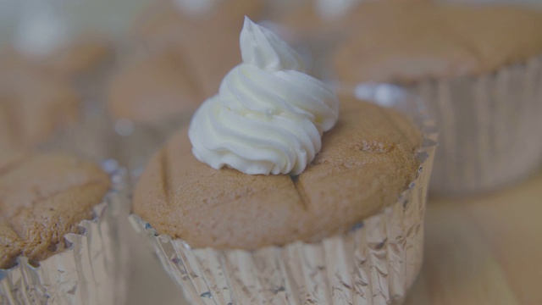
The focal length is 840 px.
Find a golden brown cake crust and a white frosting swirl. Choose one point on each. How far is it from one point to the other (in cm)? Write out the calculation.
Golden brown cake crust: at (283, 201), depth ≈ 18.5 cm
White frosting swirl: at (264, 111), depth ≈ 19.9 cm
Offset across the image ≈ 2.1 cm
Depth offset = 19.9 - 18.5 = 1.4 cm
Straight-line distance = √(offset across the image² + depth offset²) = √(2.1² + 1.4²) = 2.5 cm
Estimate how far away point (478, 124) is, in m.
0.25
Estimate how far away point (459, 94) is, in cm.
24.6
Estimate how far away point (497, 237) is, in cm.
23.2
